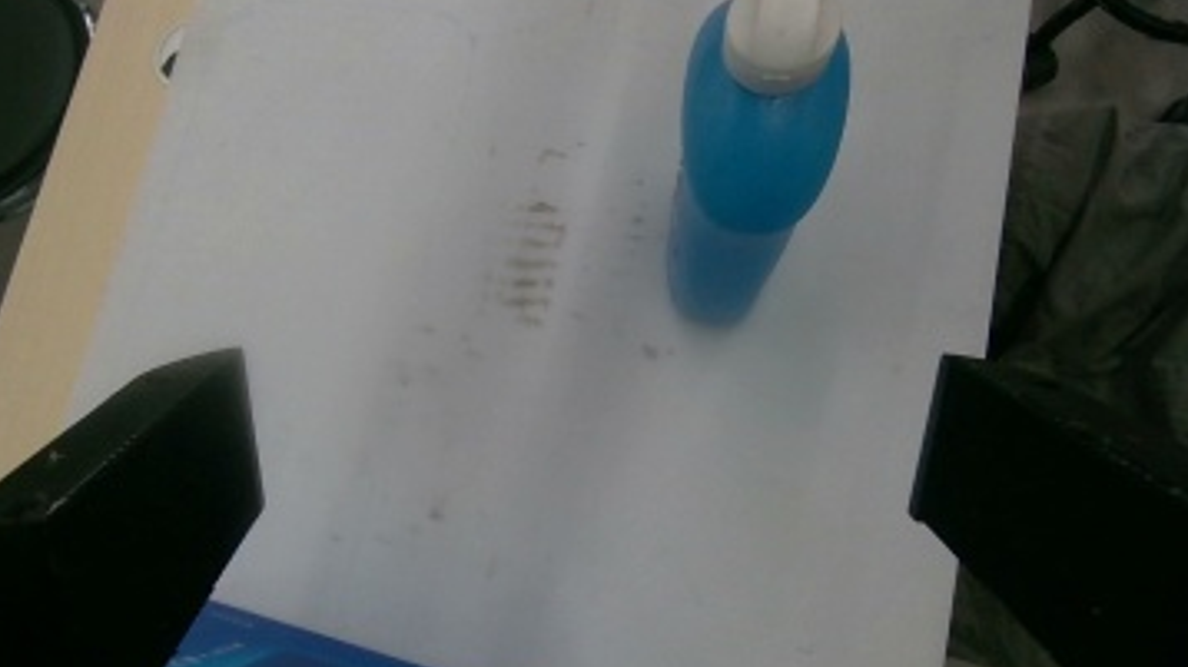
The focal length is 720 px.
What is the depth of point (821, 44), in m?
0.209
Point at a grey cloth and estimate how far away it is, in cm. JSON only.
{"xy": [1103, 280], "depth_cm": 44.2}
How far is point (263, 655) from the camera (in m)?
0.328
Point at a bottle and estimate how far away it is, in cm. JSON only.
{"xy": [768, 68], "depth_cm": 21.5}
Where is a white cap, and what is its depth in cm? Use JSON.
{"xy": [781, 18], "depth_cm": 20.6}
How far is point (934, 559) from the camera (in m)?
0.344
